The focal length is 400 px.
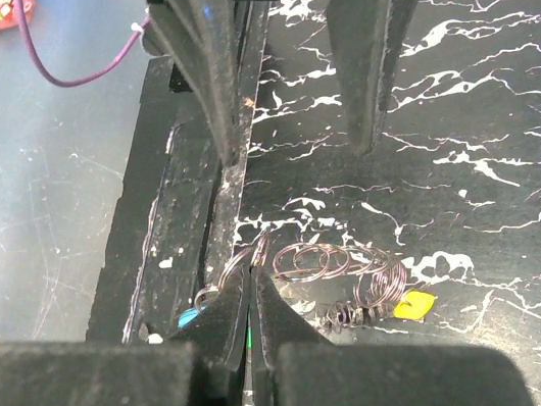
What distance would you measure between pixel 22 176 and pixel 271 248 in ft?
1.25

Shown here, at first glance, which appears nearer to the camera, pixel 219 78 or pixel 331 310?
pixel 219 78

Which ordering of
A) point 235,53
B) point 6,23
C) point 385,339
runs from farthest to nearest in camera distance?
point 6,23 > point 385,339 > point 235,53

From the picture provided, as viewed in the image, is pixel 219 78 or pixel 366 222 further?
pixel 366 222

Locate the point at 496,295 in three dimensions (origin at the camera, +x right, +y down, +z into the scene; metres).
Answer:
(0.164, 0.067, 0.292)

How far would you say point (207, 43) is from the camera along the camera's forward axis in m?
0.12

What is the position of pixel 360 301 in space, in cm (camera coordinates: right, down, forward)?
(7.3, 8.0, 32.3)

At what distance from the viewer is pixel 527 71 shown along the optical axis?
0.34m

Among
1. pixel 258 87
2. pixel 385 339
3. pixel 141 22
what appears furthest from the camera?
pixel 141 22

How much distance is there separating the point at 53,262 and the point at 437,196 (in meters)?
0.42

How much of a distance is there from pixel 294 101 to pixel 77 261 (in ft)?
0.98

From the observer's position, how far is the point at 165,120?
1.532ft

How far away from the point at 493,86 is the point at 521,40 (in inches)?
1.87

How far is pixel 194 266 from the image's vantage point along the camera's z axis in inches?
15.43

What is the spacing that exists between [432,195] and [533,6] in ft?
0.62

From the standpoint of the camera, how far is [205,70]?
5.80 inches

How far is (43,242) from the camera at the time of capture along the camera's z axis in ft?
1.55

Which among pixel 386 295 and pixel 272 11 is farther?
pixel 272 11

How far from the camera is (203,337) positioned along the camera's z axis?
8.1cm

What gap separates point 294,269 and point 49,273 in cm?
29.7

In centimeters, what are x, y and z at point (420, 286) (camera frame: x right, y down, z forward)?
(11.6, 6.5, 31.2)

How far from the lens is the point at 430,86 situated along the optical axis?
36.8 centimetres

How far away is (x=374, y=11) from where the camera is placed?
0.14 m
